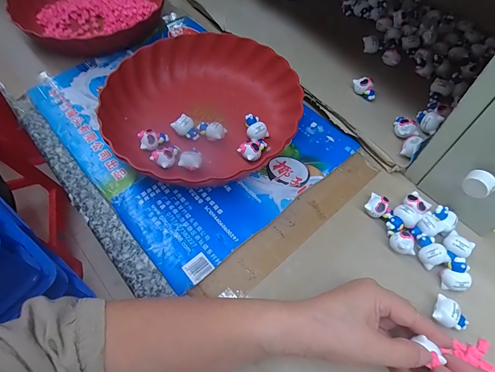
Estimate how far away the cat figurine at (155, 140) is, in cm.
38.7
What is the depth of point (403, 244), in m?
0.320
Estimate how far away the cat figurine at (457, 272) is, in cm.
31.3
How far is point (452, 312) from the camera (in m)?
0.281
